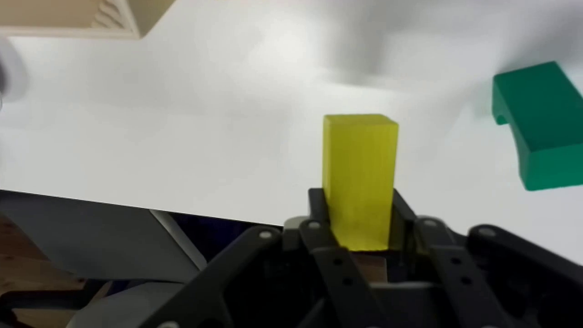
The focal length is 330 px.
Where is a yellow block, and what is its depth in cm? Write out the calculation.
Location: (359, 135)
Opposite edges: (323, 181), (393, 183)
Apparent size = sqrt((393 - 323)**2 + (183 - 181)**2) = 70 px
Actual size ~ 3.0 cm
Depth = focal length * actual size / apparent size = 330 * 3.0 / 70 = 14.1 cm
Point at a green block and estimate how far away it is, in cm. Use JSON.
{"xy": [537, 101], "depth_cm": 16.3}
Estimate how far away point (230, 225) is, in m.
1.28
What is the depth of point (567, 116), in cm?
15.2
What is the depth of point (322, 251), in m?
0.10
